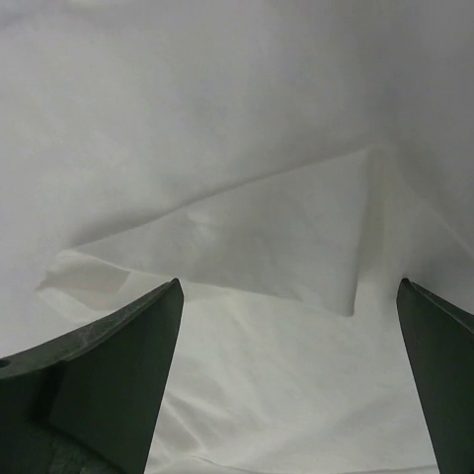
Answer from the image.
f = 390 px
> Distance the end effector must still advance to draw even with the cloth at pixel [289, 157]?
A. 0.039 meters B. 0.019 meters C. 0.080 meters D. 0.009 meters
A. 0.039 meters
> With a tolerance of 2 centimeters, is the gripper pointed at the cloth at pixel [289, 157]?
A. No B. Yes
A. No
